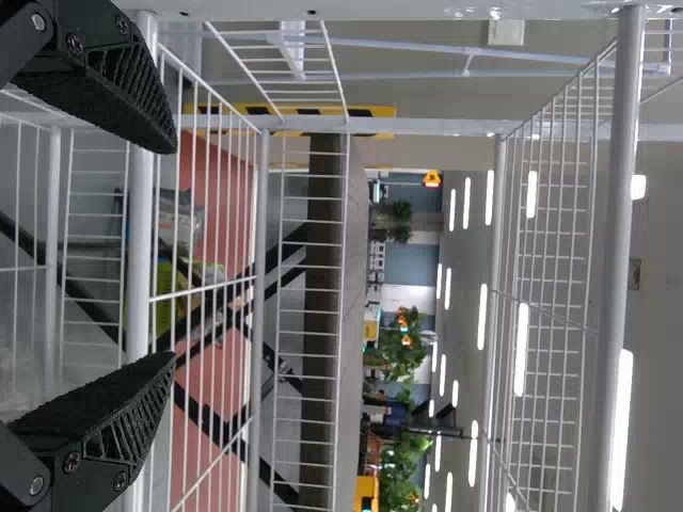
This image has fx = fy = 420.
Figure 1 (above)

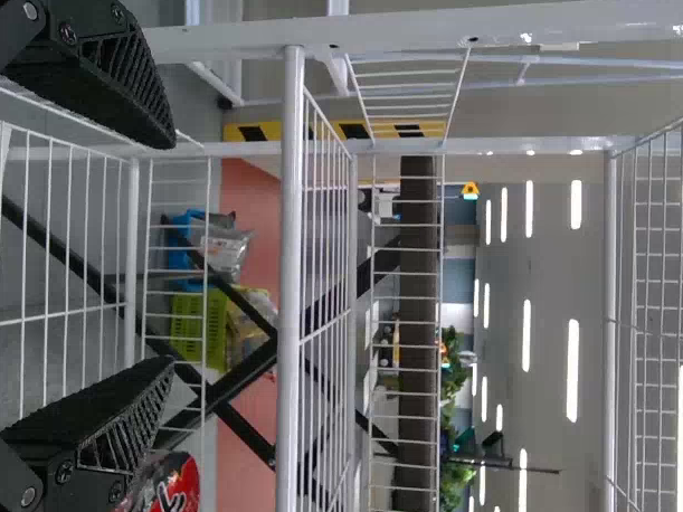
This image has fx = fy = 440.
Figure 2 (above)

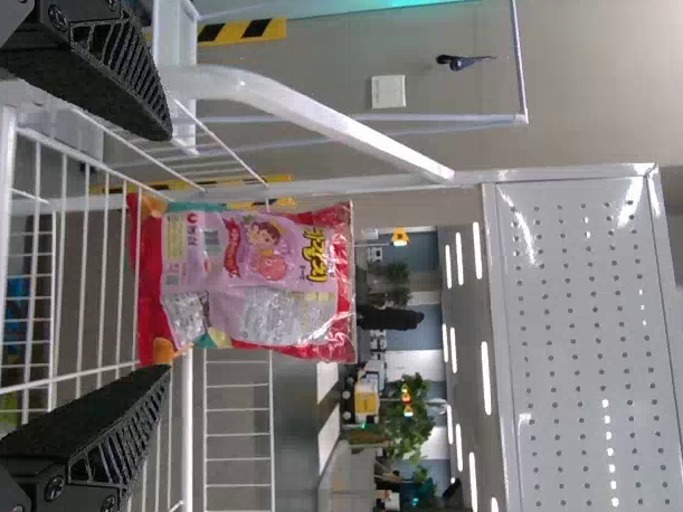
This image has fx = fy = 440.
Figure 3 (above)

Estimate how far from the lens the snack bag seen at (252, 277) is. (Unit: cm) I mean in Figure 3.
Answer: around 42 cm
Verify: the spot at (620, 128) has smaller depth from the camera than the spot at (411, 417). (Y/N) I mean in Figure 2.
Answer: N
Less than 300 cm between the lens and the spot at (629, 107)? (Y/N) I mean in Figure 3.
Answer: Y
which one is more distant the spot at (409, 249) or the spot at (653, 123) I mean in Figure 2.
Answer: the spot at (653, 123)
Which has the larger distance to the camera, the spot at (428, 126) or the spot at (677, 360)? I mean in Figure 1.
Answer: the spot at (677, 360)
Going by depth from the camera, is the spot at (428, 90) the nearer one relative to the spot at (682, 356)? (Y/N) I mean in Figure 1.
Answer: Y
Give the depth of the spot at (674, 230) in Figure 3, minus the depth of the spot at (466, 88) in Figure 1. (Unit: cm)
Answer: 79 cm
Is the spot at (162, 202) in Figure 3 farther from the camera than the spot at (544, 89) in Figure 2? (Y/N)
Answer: N
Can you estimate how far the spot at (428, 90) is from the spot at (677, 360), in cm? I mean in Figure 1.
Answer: around 191 cm
